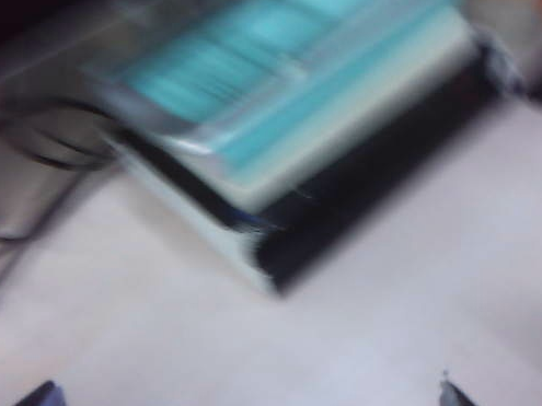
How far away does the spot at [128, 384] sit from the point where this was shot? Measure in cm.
31.4 centimetres
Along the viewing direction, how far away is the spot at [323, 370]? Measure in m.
0.293 metres
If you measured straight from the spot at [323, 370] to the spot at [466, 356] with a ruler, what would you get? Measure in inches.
3.3 inches
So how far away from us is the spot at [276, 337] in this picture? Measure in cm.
31.4 centimetres
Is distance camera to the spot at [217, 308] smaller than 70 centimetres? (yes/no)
yes
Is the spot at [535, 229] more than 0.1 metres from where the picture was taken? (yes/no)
yes
